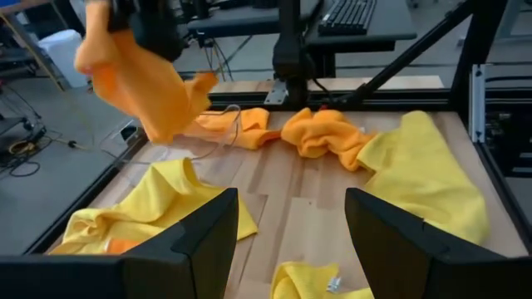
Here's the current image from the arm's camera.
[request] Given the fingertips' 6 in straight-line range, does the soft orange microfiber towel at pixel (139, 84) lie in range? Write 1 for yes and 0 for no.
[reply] 0
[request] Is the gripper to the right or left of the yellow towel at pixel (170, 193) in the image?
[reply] Right.
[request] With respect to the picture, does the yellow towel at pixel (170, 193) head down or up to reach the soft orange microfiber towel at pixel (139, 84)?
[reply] Up.
